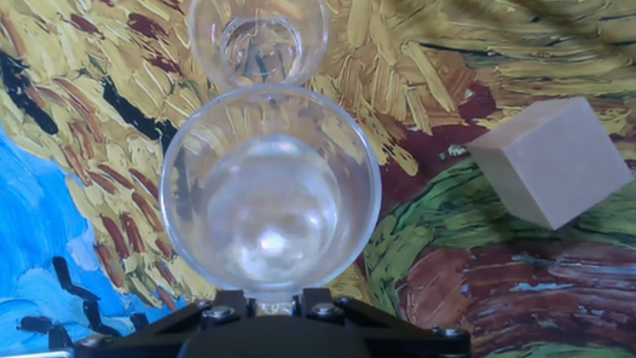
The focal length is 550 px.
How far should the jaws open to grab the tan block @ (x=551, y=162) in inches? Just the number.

3.1

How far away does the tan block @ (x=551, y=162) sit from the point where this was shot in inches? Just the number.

12.9

